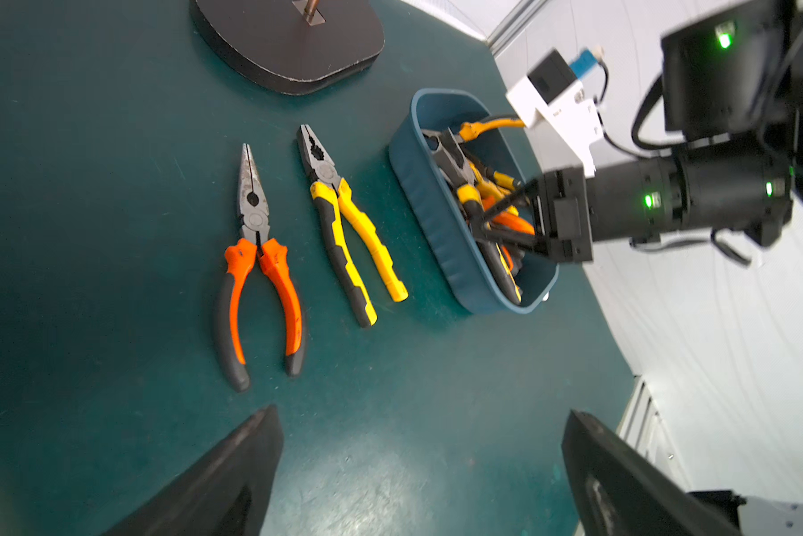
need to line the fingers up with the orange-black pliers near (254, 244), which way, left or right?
Left
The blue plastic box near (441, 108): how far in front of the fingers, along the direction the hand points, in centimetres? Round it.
Around 33 cm
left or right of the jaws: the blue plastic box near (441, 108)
Right
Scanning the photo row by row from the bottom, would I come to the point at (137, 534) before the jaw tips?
Yes
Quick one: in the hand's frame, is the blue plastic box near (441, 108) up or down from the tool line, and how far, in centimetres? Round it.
8 cm up
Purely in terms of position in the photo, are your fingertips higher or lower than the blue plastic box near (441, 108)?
Lower
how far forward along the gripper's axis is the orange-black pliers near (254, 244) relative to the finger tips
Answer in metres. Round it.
Around 0.13 m
